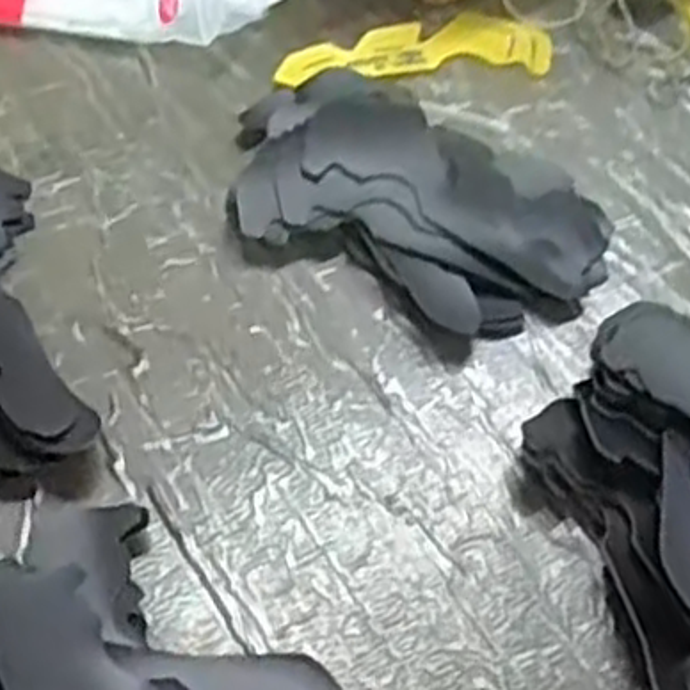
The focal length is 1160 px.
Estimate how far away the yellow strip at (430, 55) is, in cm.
61.6
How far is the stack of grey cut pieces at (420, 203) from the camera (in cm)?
53.3
